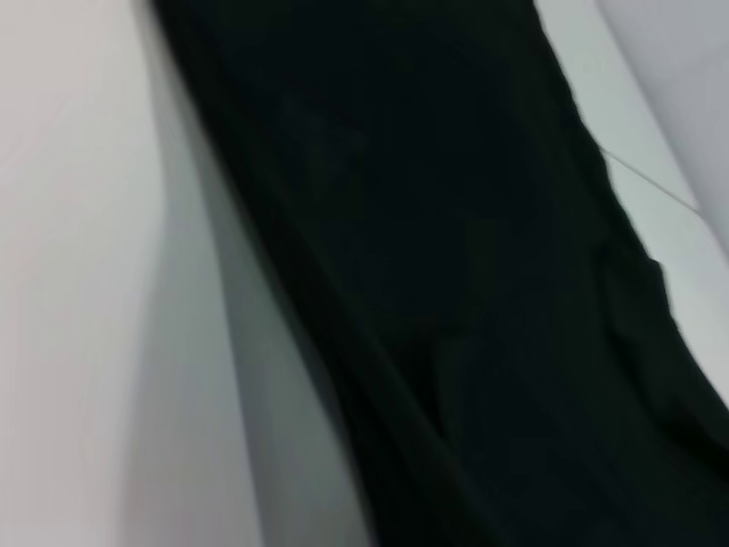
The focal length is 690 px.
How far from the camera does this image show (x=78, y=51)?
0.257 metres

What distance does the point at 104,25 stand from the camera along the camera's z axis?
0.899 ft

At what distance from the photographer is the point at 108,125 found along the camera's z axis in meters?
0.256

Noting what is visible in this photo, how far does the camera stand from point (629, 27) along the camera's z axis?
108.6cm

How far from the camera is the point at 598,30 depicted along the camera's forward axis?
1.064m

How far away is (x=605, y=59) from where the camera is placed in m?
1.004

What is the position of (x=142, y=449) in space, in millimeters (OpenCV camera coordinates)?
(-66, 53, 215)

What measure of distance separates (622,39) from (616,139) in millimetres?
362

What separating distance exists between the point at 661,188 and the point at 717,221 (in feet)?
0.515

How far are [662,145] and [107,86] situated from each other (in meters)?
0.930

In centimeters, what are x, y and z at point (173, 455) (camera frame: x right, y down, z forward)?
(-5.8, 5.6, 22.1)

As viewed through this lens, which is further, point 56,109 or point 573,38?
point 573,38

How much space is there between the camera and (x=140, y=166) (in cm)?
26.0

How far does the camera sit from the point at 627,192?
749 millimetres

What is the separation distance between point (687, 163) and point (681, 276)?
13.05 inches

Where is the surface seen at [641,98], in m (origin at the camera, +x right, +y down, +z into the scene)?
(0.434, -0.272, 1.066)

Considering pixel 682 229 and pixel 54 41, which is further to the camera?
pixel 682 229

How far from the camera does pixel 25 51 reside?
0.787ft

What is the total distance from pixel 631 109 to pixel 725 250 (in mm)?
234

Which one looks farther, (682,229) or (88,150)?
(682,229)

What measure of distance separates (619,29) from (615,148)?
0.407 meters
